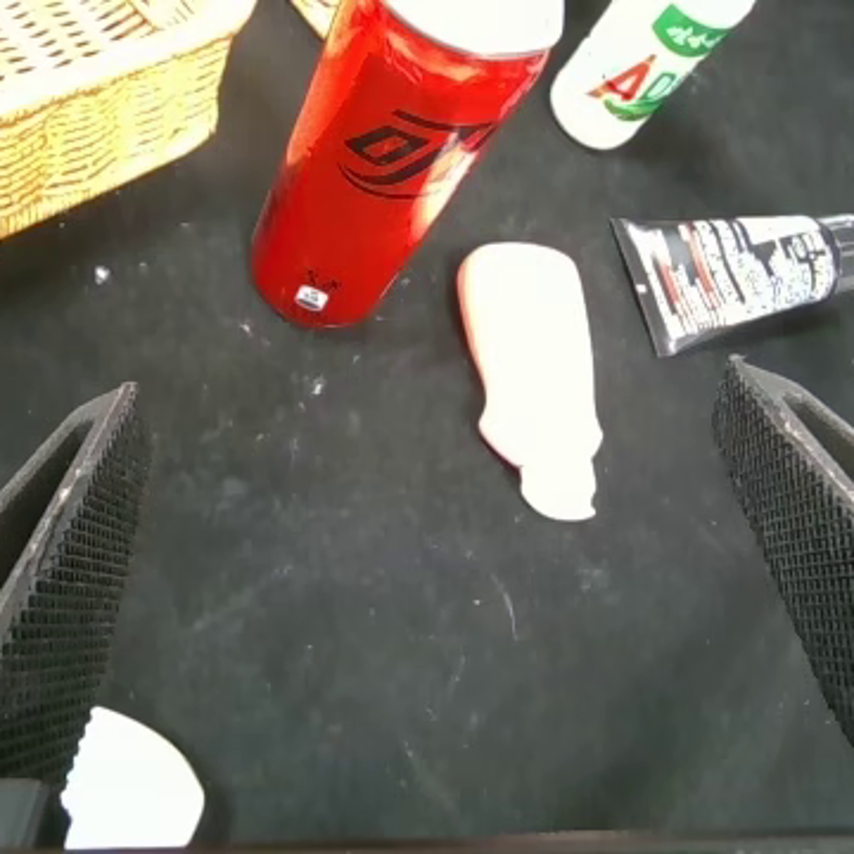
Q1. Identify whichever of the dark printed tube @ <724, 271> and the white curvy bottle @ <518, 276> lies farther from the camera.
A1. The dark printed tube sits farther back.

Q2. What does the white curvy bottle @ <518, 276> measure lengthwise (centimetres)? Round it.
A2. Probably 12cm.

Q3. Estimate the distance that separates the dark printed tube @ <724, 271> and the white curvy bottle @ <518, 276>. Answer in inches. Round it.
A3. About 5in apart.

